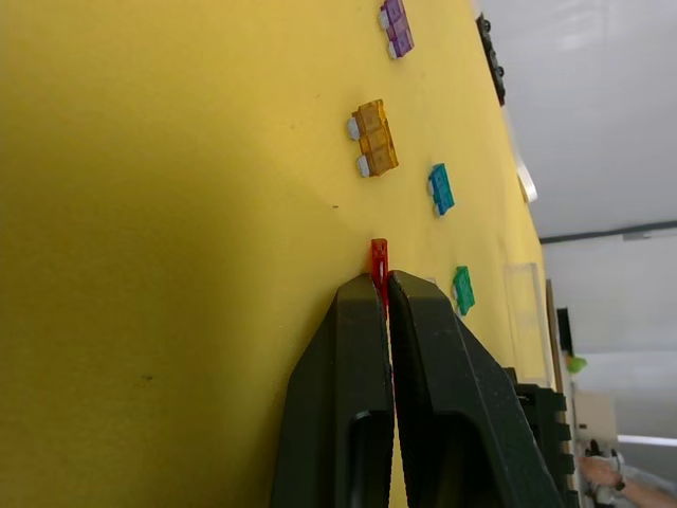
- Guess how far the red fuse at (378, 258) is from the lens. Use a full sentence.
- The distance from the camera to the red fuse at (378, 258) comes out to 10.7 cm.
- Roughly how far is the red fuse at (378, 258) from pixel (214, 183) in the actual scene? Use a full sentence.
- The distance from the red fuse at (378, 258) to pixel (214, 183) is 5.3 cm.
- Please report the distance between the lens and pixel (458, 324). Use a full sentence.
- Along the camera's viewing axis, pixel (458, 324) is 7.3 cm out.
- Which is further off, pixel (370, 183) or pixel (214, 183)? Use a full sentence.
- Between pixel (370, 183) and pixel (214, 183), the one lying at greater depth is pixel (370, 183).
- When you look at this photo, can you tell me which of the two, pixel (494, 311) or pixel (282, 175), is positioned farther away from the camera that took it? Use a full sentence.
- Ranking pixel (494, 311) and pixel (282, 175) by depth, the farther comes out as pixel (494, 311).
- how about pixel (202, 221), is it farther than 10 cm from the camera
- No
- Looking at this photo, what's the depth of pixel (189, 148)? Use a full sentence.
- Along the camera's viewing axis, pixel (189, 148) is 6.1 cm out.
